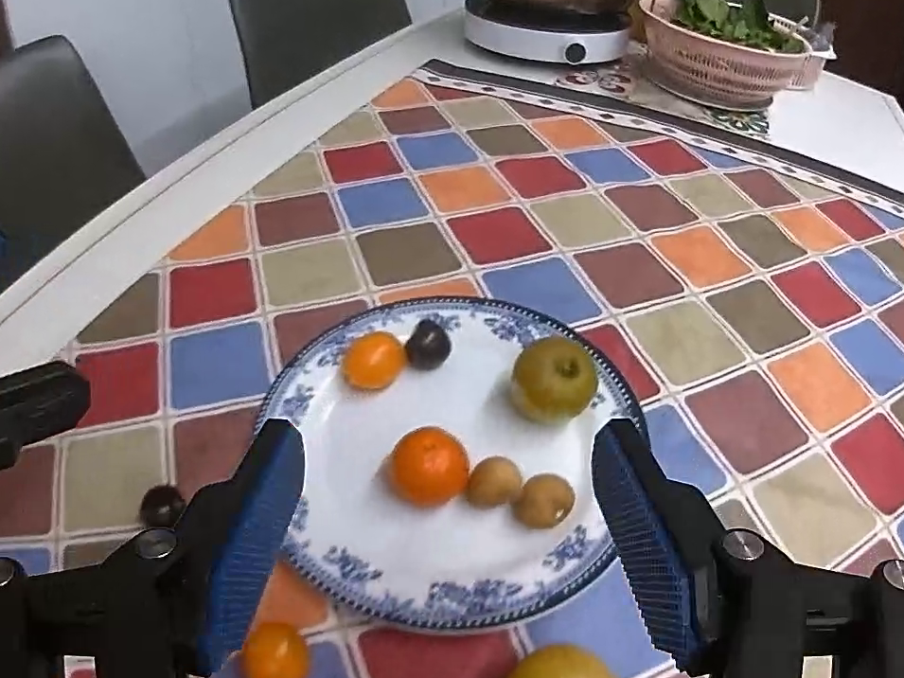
- the big orange located at (431, 469) depth estimate (centimetres): 27.1
- the blue-patterned plate located at (452, 566) depth estimate (centimetres): 25.7
- the big orange located at (431, 469) width, estimated (centimetres): 3.8
- the big orange located at (431, 469) to the blue-patterned plate located at (452, 566) dist (centimetres): 5.0
